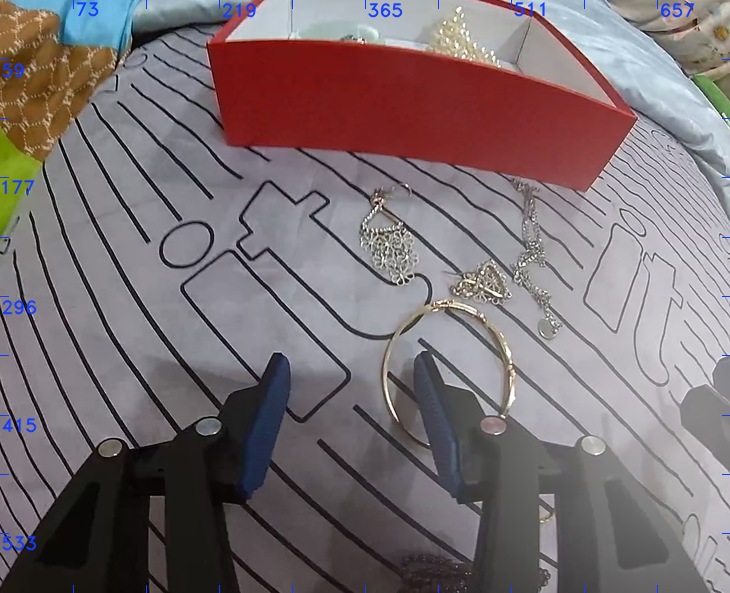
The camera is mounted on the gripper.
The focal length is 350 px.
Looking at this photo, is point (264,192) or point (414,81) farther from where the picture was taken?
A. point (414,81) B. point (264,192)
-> B.
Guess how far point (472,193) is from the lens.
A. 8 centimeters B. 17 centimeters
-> B.
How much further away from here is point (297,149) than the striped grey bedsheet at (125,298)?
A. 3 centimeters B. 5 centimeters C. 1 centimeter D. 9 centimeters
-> B.
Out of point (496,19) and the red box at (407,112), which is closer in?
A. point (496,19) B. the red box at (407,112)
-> B.
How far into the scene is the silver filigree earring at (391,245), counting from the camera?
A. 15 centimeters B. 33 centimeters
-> A.
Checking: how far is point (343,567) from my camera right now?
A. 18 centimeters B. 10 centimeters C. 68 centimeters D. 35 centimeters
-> B.
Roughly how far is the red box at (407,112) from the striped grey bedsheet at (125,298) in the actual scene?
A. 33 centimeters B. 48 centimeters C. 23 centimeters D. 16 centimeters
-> D.
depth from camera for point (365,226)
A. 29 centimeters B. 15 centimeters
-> B.
